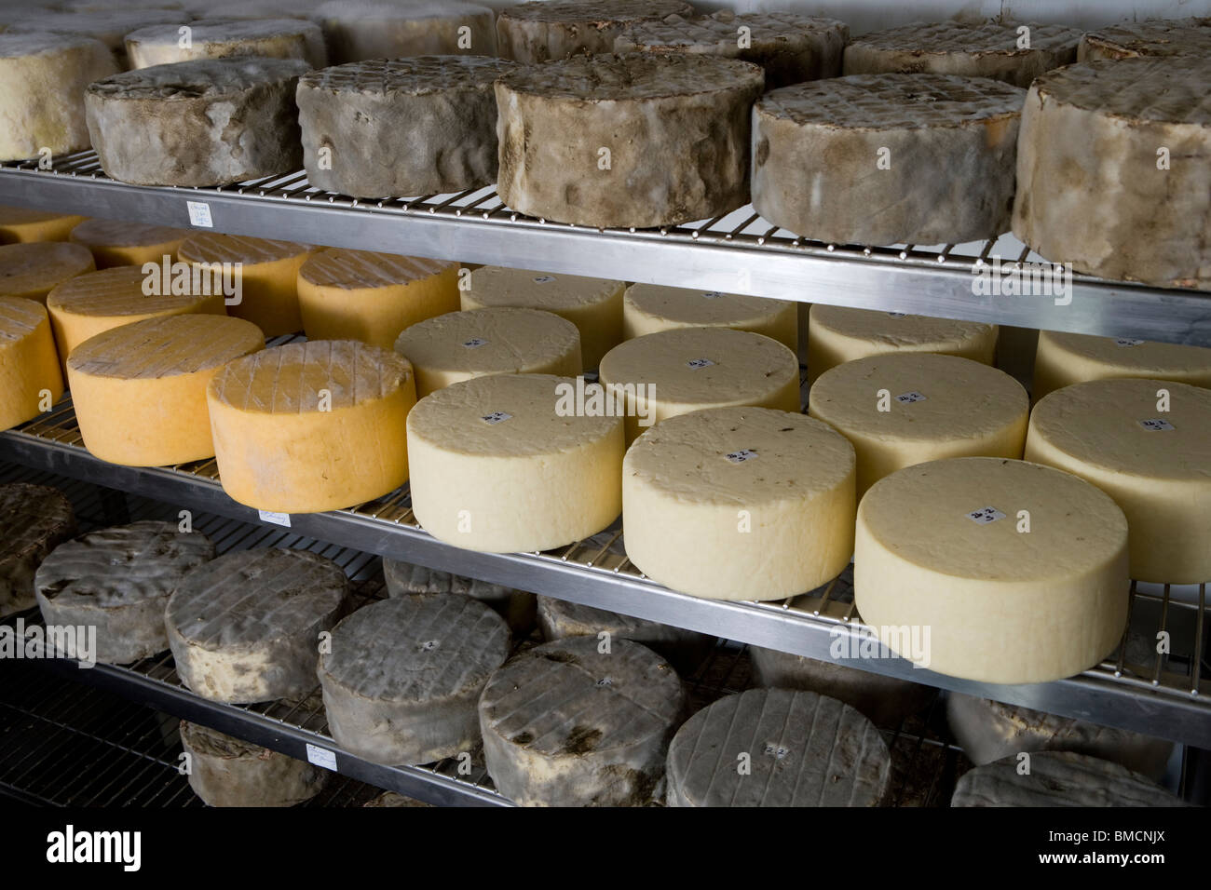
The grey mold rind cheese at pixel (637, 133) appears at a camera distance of 1.23 m.
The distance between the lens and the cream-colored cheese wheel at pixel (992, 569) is 1.21 m.
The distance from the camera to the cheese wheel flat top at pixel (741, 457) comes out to 1.36 m.
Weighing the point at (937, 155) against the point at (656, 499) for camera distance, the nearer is the point at (937, 155).
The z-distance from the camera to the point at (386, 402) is 1.49 m.
